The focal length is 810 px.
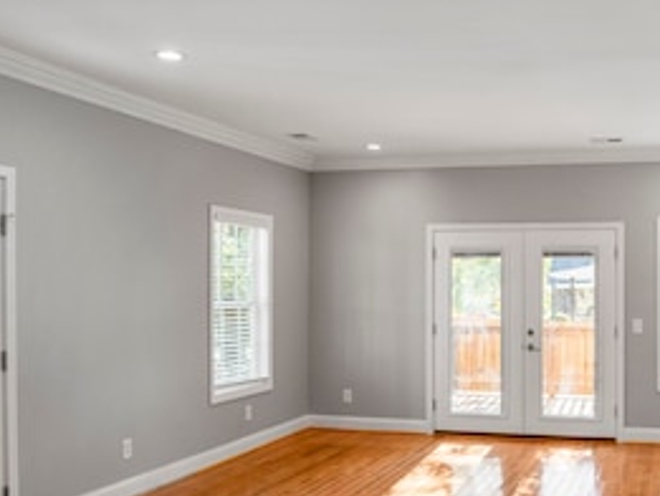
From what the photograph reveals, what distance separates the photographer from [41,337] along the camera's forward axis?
5.23 meters

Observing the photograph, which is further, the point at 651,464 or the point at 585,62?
the point at 651,464

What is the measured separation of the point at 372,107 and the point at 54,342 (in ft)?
8.43

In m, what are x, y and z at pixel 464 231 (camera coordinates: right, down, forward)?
(1.29, -0.16, 7.76)

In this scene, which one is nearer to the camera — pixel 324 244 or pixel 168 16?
pixel 168 16

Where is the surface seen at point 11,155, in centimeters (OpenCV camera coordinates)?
(-169, -47, 511)

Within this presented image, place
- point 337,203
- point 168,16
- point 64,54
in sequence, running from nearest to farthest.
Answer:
point 168,16 < point 64,54 < point 337,203

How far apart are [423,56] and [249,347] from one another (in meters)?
3.65

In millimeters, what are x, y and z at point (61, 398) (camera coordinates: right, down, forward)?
(-1567, 936, 5338)

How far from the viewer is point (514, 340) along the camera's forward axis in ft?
24.6

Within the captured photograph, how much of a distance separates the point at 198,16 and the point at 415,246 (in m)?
4.12

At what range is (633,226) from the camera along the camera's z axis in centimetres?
711

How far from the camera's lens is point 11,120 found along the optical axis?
16.8ft

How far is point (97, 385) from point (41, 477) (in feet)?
2.21

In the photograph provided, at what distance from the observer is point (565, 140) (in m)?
6.84

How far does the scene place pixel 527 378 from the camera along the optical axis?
24.4 ft

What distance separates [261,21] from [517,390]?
178 inches

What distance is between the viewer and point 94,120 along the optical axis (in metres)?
5.74

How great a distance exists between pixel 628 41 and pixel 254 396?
4.63 metres

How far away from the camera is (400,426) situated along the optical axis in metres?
7.90

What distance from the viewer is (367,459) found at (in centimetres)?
674

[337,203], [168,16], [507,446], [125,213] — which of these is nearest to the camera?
[168,16]

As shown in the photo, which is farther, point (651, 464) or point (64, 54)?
point (651, 464)
